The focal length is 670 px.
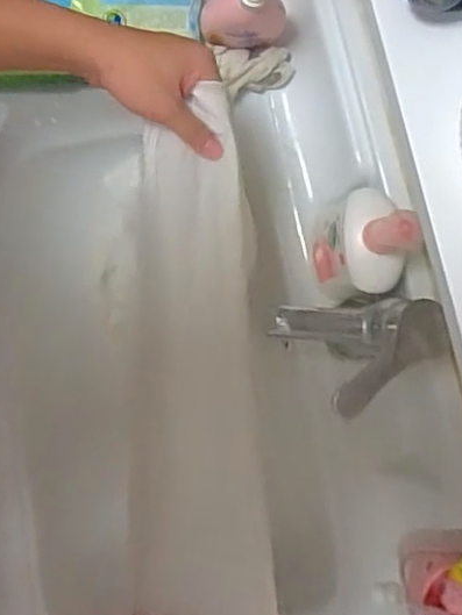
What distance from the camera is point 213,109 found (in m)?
0.510

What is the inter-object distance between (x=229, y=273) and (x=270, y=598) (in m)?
0.196

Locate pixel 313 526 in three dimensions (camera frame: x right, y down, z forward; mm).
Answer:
(79, 209, 765)

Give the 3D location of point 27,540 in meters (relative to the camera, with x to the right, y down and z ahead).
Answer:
(-0.214, 0.230, 0.754)

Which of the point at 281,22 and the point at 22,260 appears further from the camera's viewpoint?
the point at 22,260

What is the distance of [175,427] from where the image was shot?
19.64 inches

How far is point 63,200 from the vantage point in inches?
30.13

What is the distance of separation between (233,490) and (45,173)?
44.9cm

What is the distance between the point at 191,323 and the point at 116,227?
0.303 meters

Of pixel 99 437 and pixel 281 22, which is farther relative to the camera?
pixel 99 437

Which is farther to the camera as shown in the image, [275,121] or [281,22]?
[275,121]

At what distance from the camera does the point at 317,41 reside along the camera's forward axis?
2.321ft

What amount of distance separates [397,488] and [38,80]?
0.550 m

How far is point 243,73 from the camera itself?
699mm

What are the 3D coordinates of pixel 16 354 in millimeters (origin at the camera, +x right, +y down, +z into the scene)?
(-251, 50, 794)

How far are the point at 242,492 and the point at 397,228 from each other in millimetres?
247

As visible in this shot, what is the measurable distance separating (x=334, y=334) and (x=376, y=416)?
0.157 m

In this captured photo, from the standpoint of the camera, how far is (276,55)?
0.696 meters

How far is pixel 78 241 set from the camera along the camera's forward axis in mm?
785

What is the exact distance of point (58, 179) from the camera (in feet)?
2.472

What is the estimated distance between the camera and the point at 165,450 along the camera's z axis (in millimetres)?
493
